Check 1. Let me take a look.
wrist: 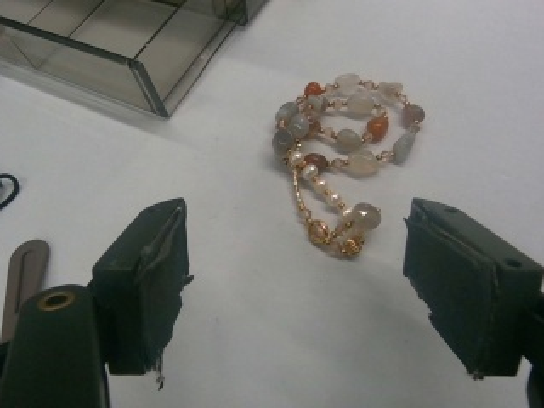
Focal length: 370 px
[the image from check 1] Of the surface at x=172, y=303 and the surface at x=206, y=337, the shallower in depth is the surface at x=172, y=303.
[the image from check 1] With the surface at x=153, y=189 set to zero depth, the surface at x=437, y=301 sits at -2.4 inches.
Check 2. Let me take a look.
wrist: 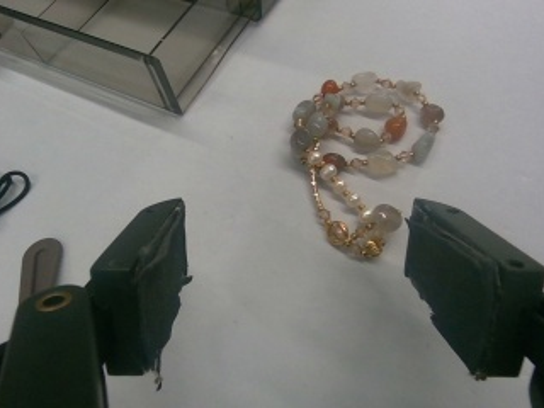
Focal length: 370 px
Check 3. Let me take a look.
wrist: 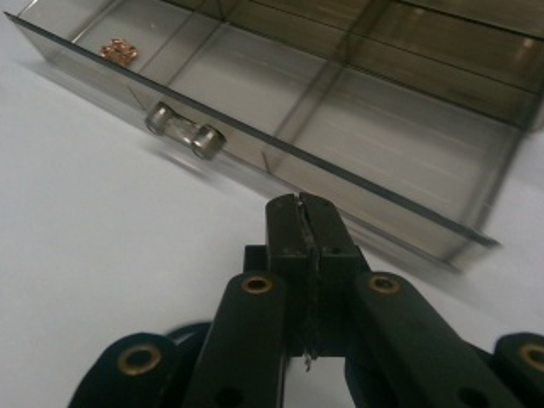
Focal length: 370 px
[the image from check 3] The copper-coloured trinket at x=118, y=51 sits 7.6 inches from the camera.
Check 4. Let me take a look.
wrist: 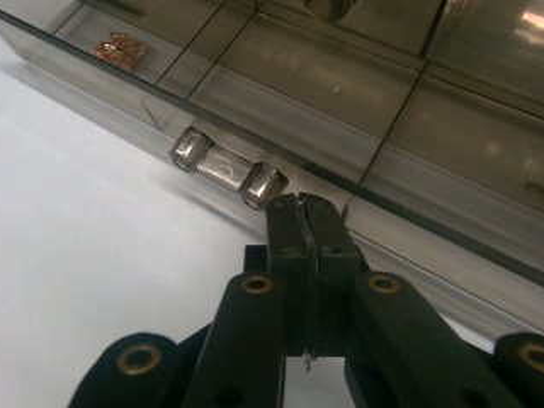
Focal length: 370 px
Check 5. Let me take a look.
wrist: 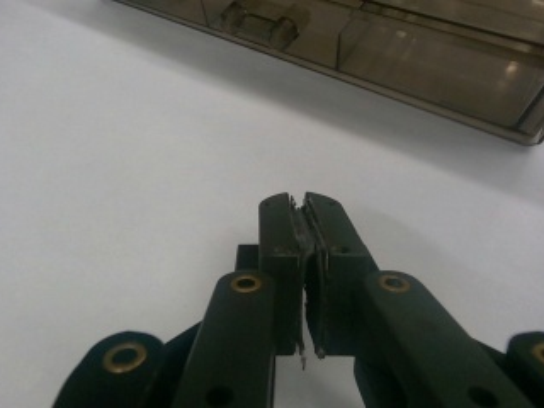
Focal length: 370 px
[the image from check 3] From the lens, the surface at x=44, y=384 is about 5.0 inches away.
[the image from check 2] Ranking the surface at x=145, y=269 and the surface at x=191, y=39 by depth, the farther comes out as the surface at x=191, y=39.
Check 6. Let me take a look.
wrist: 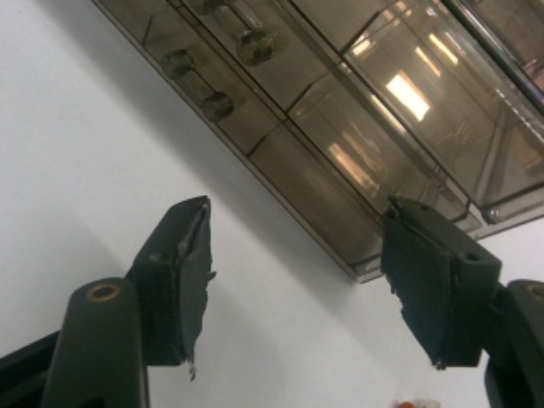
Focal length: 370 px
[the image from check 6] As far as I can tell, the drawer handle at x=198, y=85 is 6.2 inches from the camera.
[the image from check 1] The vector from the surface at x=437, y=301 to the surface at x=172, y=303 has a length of 2.3 inches.
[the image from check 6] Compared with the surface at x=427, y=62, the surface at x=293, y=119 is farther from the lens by 1.5 inches.
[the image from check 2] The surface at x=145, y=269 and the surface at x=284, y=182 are 3.1 inches apart.
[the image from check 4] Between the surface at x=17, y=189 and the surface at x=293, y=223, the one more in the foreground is the surface at x=293, y=223.
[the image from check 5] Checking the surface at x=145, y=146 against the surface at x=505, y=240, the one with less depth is the surface at x=505, y=240.
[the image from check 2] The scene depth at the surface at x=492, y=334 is 2.6 inches.
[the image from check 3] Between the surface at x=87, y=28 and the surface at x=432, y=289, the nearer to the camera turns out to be the surface at x=432, y=289.
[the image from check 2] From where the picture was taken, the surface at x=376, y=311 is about 4.5 inches away.
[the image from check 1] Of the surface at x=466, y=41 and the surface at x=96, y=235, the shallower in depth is the surface at x=96, y=235.
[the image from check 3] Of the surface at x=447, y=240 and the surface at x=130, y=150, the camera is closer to the surface at x=447, y=240.
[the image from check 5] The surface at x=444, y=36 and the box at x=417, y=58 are 0.5 inches apart.
